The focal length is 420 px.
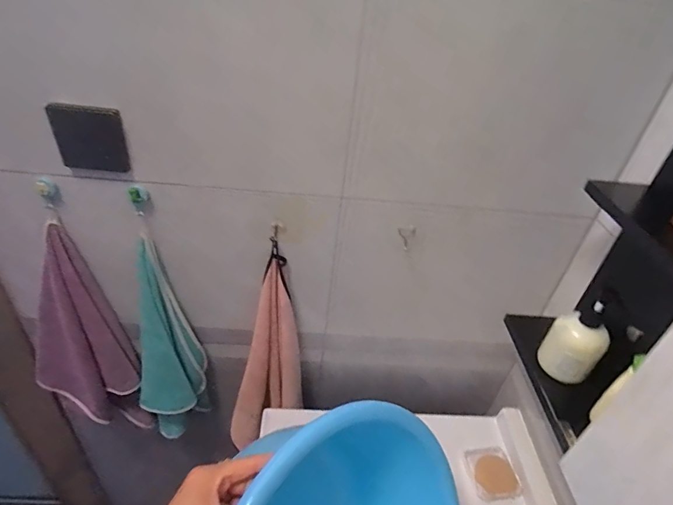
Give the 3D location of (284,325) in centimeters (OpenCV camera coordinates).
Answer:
(-9.3, 13.2, 75.1)

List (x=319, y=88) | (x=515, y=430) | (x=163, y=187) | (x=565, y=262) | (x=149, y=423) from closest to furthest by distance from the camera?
(x=319, y=88)
(x=163, y=187)
(x=565, y=262)
(x=515, y=430)
(x=149, y=423)

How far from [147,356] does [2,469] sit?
1.058 m

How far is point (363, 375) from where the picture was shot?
2.857ft

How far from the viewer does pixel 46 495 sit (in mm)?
1349

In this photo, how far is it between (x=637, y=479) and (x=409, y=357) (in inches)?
19.02

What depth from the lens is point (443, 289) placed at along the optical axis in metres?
0.770

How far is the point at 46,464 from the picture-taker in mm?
1335

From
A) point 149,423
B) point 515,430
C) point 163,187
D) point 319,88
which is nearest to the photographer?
point 319,88

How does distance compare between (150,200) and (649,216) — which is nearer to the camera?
(649,216)

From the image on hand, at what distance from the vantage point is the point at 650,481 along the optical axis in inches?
13.89

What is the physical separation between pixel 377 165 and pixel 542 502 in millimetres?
628

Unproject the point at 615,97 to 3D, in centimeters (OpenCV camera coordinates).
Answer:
(37.8, -21.0, 56.6)

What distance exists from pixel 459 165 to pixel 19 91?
2.124ft

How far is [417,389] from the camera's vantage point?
894 mm

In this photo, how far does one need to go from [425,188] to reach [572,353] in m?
0.312

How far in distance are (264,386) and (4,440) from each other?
3.584 feet

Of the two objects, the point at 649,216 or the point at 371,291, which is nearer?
the point at 649,216

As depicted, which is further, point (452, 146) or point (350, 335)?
point (350, 335)

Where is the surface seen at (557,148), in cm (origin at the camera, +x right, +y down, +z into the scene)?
(33.1, -15.5, 62.5)

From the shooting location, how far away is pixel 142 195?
61.4 centimetres

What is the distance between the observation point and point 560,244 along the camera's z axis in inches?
27.57

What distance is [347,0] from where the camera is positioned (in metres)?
0.488
